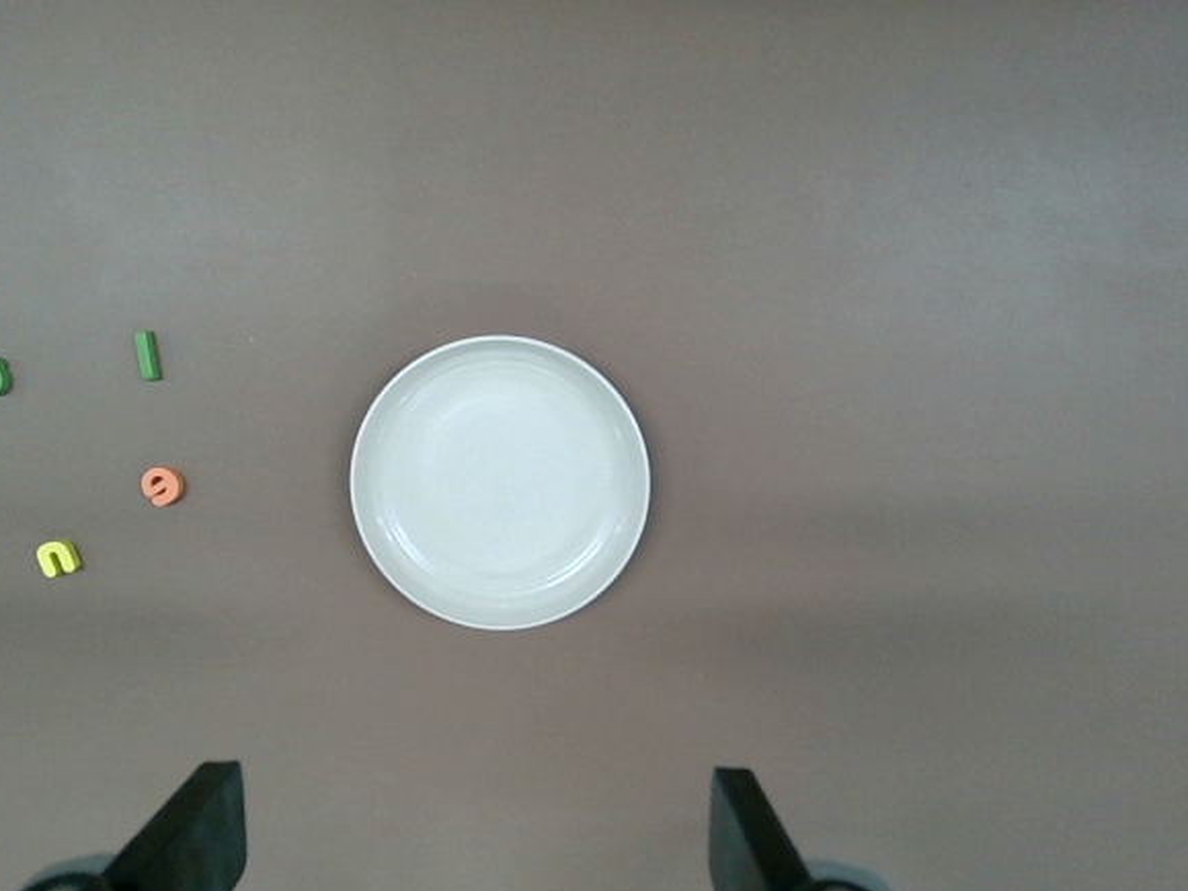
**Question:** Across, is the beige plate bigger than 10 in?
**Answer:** No

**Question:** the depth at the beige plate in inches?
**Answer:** 21.4

